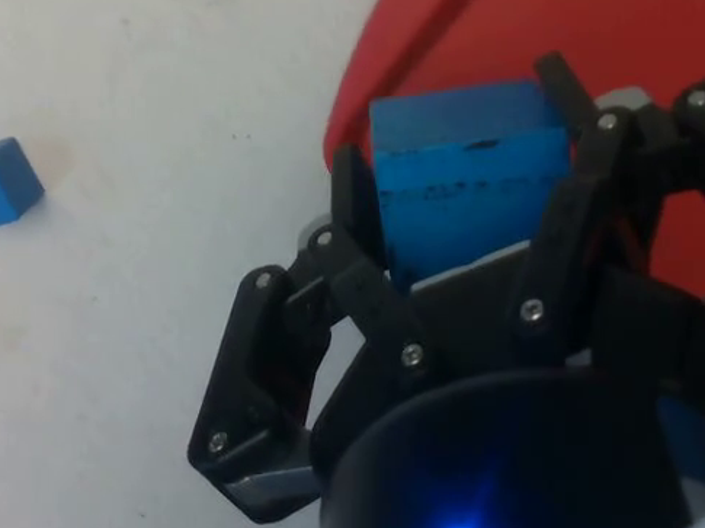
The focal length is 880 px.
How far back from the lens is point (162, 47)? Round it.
About 0.37 m.
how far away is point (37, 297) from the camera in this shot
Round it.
About 0.43 m.
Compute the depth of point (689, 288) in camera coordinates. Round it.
About 0.40 m.
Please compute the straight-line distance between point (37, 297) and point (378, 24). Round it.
About 0.22 m.
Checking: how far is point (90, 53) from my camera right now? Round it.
About 0.37 m.
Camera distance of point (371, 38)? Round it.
About 0.33 m.
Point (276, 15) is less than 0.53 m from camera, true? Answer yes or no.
Yes.
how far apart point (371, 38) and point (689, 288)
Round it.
About 0.18 m.
